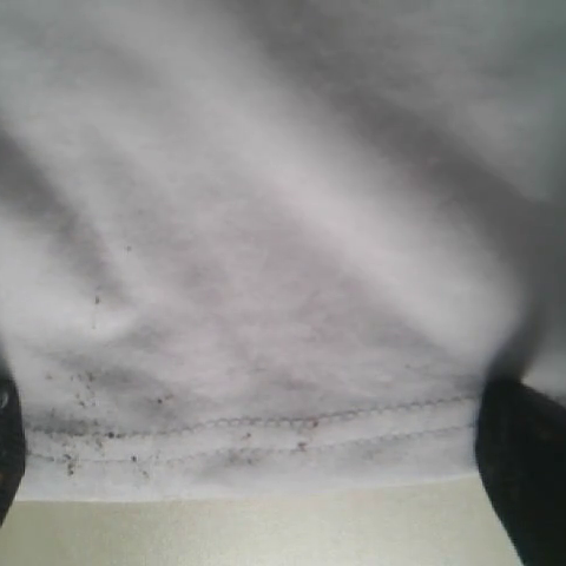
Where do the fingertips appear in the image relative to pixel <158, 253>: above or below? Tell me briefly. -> In the image, the fingertips are below pixel <158, 253>.
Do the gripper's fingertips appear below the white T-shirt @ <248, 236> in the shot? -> Yes.
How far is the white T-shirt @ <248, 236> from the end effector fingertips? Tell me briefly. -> Straight-line range from the fingertips to the white T-shirt @ <248, 236>: 40 mm.
